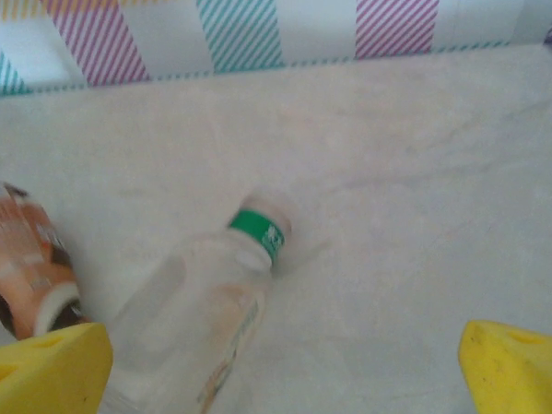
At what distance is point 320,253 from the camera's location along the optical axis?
10.09 inches

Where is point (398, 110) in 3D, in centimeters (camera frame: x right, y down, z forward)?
(11.7, -9.2, 34.3)

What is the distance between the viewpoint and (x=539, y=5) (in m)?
0.382

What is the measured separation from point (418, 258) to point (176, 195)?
199 mm

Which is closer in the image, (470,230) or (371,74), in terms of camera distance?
(470,230)

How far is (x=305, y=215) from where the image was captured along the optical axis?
0.916 feet

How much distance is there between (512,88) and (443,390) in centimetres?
29.3

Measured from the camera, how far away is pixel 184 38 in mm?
428

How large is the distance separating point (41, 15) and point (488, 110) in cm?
49.3

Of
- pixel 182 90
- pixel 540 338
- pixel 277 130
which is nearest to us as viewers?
pixel 540 338

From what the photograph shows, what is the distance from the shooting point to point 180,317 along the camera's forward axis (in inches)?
7.76

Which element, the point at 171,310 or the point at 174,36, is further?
the point at 174,36

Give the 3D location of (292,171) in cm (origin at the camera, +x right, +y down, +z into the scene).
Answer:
(1.4, -3.1, 31.1)

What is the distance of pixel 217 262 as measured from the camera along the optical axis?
0.217m

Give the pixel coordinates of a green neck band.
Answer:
(256, 230)

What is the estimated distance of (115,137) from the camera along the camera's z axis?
37.7cm

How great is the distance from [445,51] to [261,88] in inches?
8.85

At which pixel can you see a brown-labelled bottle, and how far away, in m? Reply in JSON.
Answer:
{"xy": [25, 259], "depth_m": 0.227}

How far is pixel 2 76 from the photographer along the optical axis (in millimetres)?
478
